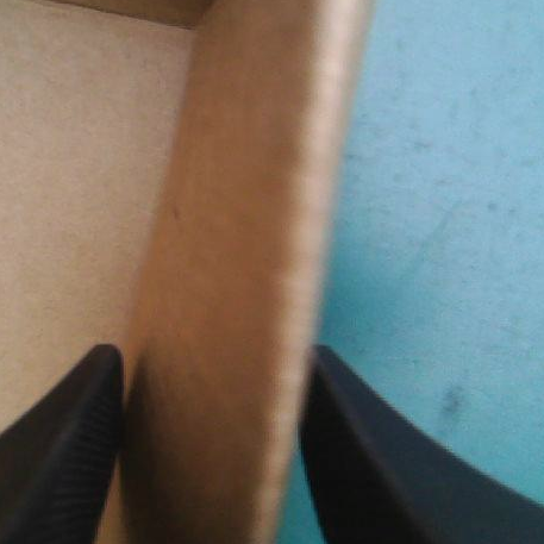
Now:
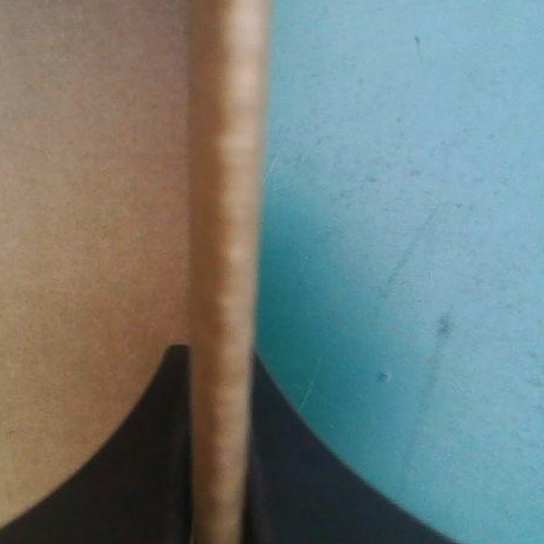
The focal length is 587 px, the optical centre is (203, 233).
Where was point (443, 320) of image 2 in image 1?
[451, 394]
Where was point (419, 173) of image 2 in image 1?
[429, 146]
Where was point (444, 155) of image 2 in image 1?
[474, 115]
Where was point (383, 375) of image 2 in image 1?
hidden
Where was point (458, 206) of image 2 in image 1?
[491, 207]
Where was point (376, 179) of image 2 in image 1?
[355, 155]
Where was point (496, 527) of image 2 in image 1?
out of view
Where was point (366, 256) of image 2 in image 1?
[332, 288]
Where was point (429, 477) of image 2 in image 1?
out of view
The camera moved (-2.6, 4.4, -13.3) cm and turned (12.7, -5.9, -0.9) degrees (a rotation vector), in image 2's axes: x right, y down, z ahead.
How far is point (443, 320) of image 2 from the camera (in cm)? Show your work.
Same point in image 1: (451, 394)
Lens distortion: small
Without the rotation = (451, 394) rotated by (-12.7, 5.9, 0.9) degrees = (551, 565)
Parallax in y = 565 − 320 = 245 px
Pixels from centre = 565 − 233 = 332 px
Depth = (focal length × move down − pixels from centre × move ahead) / parallax = (587 × 4.4 − 332 × (-13.3)) / 245 = (2582.8 − (-4415.6)) / 245 = 6998.4 / 245 = 28.6 cm
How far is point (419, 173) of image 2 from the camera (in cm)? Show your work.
Same point in image 1: (429, 146)
Lens distortion: small
Without the rotation = (429, 146) rotated by (-12.7, 5.9, 0.9) degrees = (500, 280)
Parallax in y = 280 − 173 = 107 px
Pixels from centre = 280 − 233 = 47 px
Depth = (focal length × move down − pixels from centre × move ahead) / parallax = (587 × 4.4 − 47 × (-13.3)) / 107 = (2582.8 − (-625.1)) / 107 = 3207.9 / 107 = 30.0 cm
